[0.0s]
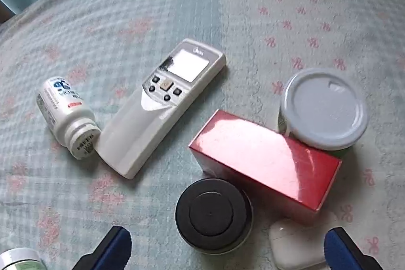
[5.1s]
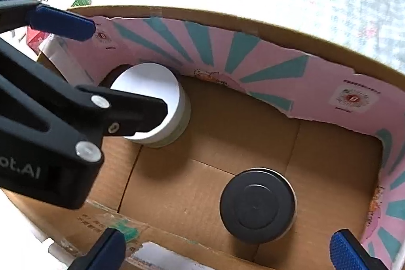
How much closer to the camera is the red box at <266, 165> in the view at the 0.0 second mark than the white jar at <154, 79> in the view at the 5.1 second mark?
2.8 cm

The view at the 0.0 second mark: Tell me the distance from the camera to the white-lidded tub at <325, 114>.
16.1 cm

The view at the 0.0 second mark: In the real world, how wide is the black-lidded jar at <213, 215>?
5.3 cm

